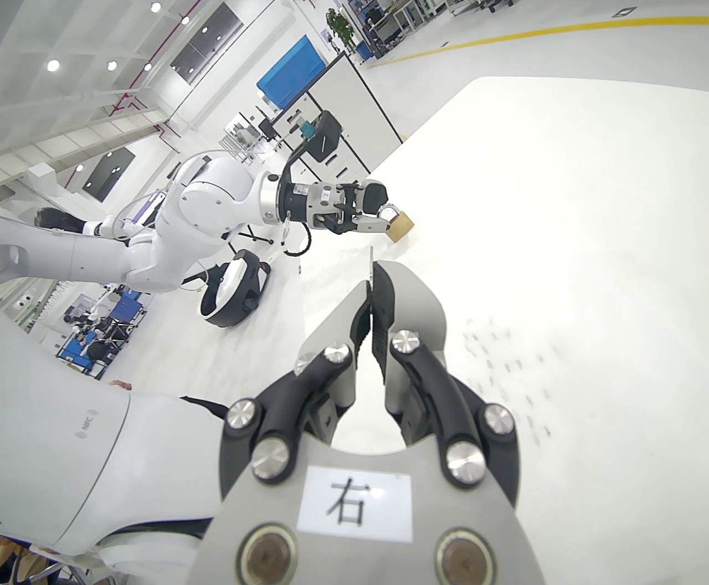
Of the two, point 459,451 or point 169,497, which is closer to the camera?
point 459,451

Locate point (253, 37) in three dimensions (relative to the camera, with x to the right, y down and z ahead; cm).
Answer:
(-204.0, -447.4, 462.6)

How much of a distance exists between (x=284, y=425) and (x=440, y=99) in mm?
3171

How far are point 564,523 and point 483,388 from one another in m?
0.100

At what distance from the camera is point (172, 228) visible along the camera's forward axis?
37.7 centimetres

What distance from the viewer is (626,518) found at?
0.437 feet

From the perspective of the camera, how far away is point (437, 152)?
1.667 feet

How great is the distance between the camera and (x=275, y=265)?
8.604ft

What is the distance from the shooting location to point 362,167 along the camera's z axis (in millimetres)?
2096

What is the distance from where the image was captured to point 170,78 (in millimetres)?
4606

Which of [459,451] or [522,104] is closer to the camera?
[459,451]

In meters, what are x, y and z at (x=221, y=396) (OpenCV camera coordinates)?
(-1.047, 0.880, 1.903)

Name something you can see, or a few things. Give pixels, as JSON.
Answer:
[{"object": "key", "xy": [370, 265]}]

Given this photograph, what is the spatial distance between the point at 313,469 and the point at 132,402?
1.649 feet

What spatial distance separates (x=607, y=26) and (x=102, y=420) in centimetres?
299.2

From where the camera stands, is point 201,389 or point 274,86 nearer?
point 274,86

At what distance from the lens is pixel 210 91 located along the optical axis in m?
4.816

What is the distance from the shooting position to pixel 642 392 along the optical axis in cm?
16.1
